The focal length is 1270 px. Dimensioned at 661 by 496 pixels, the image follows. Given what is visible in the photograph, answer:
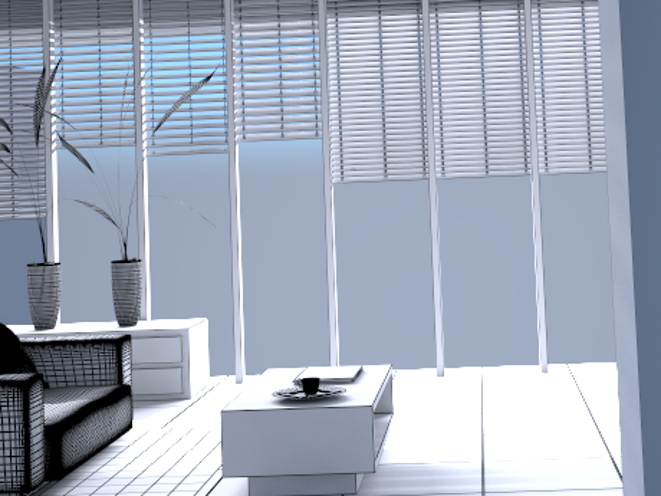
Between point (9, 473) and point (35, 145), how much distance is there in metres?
3.91

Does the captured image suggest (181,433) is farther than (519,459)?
Yes

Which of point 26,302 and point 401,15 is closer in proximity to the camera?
point 401,15

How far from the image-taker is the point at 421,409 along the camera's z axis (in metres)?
7.57

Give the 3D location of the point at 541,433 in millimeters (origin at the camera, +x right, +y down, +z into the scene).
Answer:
(1095, 954, 6668)

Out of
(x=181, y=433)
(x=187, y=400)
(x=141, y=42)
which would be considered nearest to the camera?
(x=181, y=433)

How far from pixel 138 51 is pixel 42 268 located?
1.62m

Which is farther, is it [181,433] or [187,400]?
[187,400]

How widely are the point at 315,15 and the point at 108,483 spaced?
157 inches

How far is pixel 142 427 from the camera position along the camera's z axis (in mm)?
7465

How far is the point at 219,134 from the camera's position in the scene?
29.4 feet

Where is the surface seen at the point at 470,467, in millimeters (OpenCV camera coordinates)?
(652, 1005, 5979)

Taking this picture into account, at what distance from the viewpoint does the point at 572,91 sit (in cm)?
867

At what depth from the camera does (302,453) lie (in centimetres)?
553

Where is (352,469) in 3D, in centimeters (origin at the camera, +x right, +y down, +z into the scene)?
(10, 92, 551)

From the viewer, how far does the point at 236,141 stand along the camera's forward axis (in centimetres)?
888

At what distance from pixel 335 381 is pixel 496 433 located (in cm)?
109

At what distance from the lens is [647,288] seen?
2495 millimetres

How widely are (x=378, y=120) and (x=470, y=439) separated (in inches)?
115

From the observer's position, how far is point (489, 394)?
794cm

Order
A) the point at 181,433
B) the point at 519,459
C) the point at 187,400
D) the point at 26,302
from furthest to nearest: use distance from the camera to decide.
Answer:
the point at 26,302 → the point at 187,400 → the point at 181,433 → the point at 519,459

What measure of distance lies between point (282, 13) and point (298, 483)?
438cm

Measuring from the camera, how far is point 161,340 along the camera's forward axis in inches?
329
